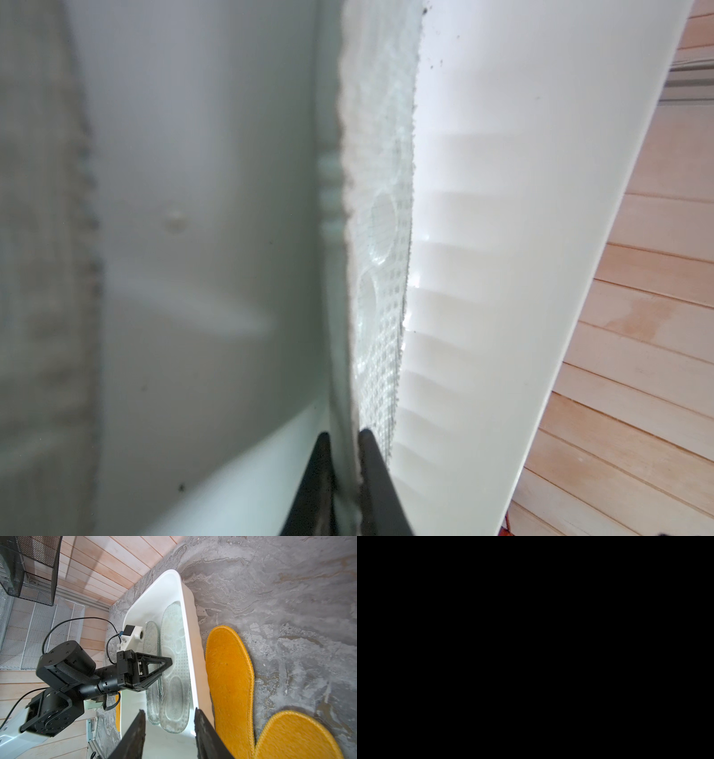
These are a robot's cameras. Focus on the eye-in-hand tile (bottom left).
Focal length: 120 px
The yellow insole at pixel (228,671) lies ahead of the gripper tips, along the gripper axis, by 0.106 meters.
